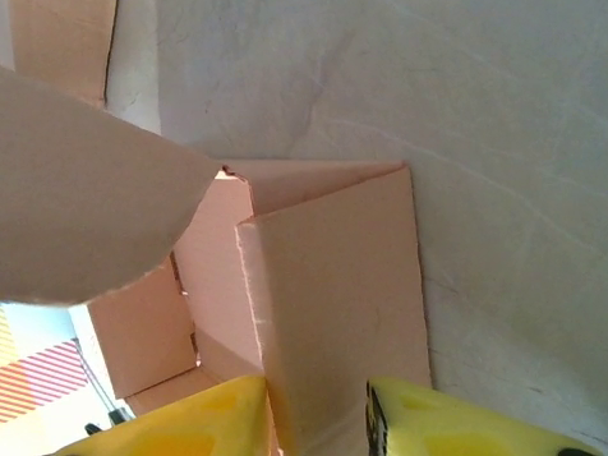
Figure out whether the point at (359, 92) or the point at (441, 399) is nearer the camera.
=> the point at (441, 399)
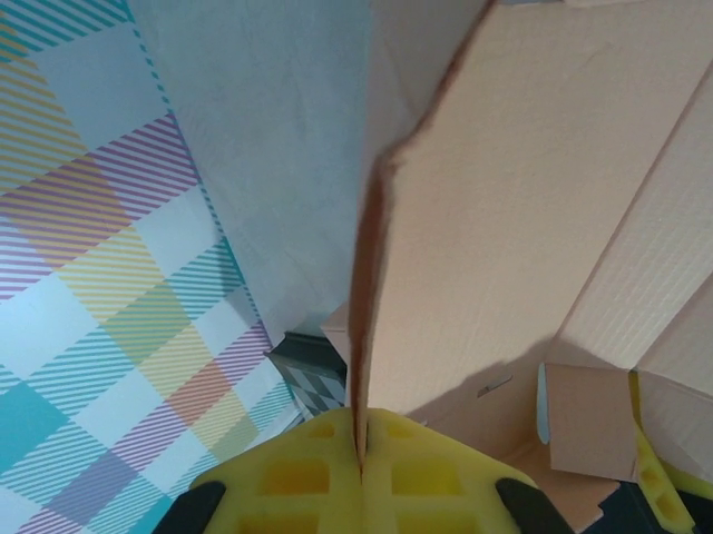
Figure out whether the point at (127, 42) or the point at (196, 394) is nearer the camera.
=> the point at (127, 42)
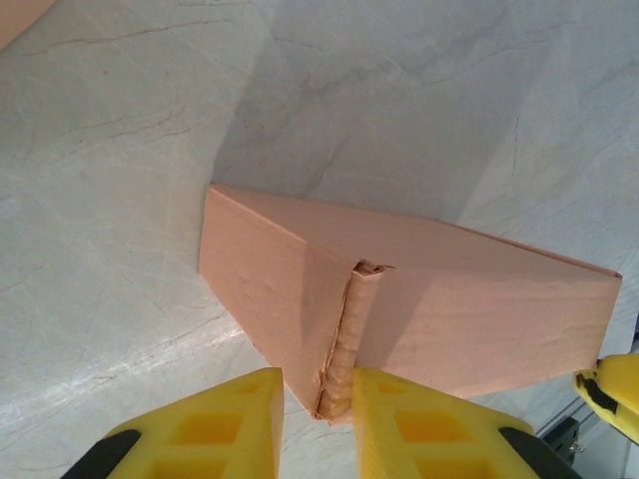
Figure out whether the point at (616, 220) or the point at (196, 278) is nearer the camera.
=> the point at (196, 278)
